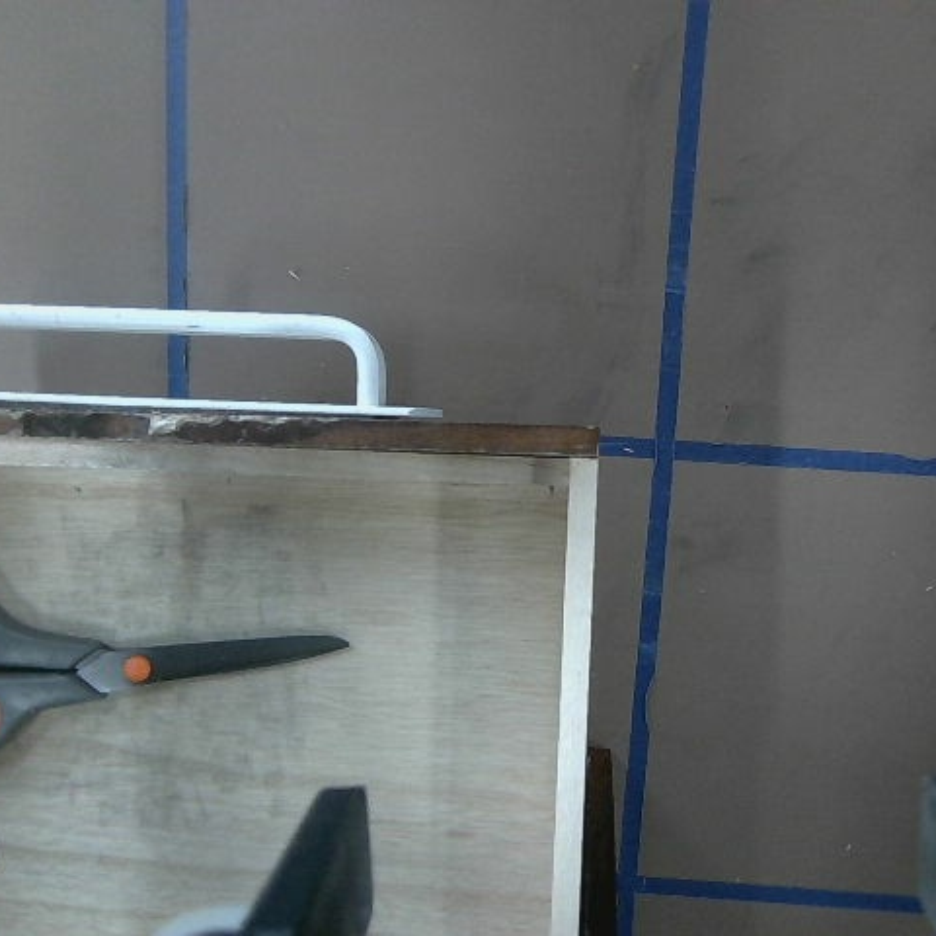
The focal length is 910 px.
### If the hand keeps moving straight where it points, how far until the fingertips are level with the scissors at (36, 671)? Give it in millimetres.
175 mm

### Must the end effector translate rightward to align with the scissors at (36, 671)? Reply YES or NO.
NO

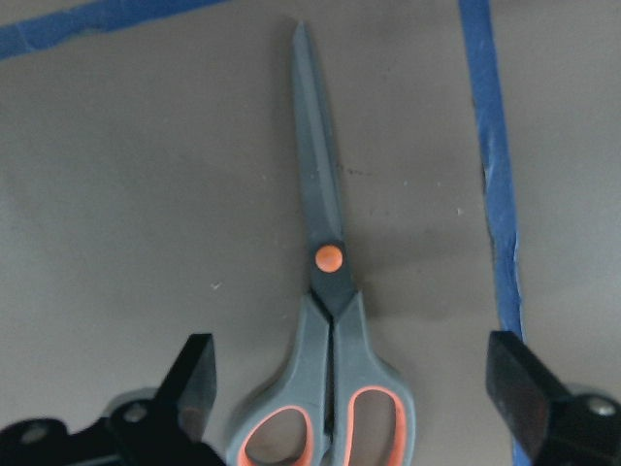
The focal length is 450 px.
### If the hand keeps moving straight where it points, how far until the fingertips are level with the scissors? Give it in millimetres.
16 mm

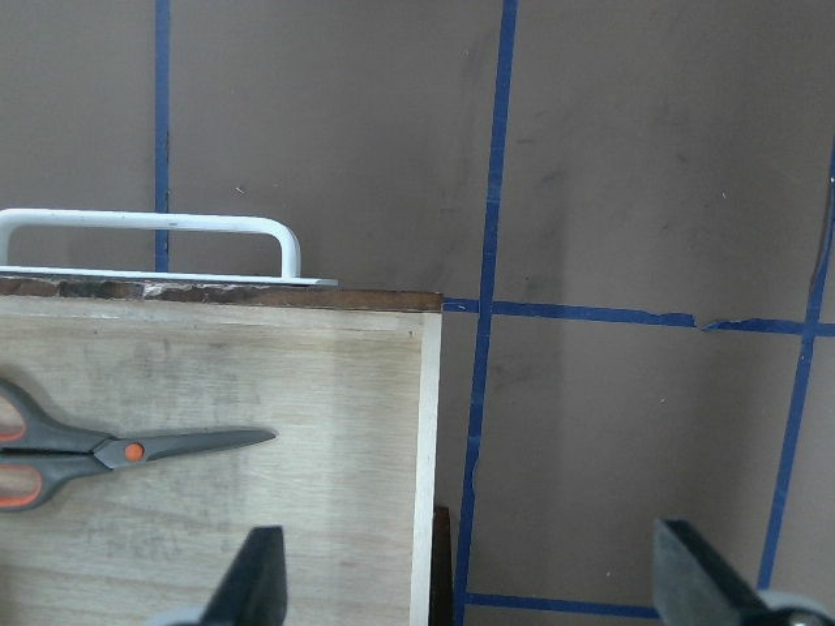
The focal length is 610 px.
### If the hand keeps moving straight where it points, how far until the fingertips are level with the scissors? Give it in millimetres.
177 mm

